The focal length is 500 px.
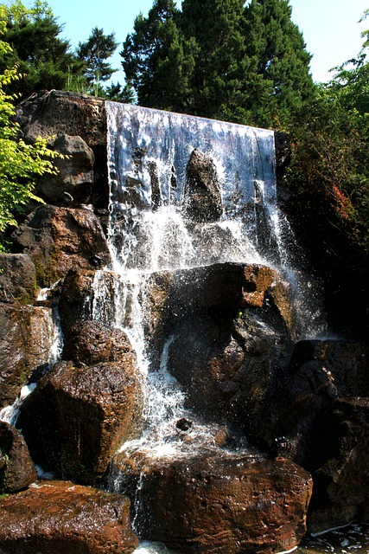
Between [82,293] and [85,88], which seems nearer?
[82,293]

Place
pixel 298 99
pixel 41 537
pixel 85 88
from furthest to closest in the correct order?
1. pixel 298 99
2. pixel 85 88
3. pixel 41 537

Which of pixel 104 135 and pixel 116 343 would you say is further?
pixel 104 135

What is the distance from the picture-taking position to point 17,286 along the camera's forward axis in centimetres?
730

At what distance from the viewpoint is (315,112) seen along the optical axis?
11.5 metres

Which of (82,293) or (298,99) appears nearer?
(82,293)

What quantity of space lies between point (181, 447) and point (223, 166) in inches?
275

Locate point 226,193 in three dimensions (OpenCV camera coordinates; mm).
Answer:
(919, -1811, 10750)

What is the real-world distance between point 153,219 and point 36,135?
2728mm

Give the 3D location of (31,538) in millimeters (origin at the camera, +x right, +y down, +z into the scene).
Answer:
(-1258, 2149, 4070)

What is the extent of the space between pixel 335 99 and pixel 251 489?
13.8 m

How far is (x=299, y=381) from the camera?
20.7ft

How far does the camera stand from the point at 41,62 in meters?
13.6

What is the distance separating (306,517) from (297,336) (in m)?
3.35

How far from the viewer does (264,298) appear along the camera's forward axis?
23.7ft

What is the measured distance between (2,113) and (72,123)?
1.85m

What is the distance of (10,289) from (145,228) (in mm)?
3067

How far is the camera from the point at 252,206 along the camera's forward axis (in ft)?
35.9

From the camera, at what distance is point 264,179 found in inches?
445

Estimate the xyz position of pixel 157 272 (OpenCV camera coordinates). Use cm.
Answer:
(-40, -7, 743)

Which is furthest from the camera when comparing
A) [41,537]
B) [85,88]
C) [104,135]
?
[85,88]

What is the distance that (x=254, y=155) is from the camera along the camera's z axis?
1127cm

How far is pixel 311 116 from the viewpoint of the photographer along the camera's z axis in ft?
37.7
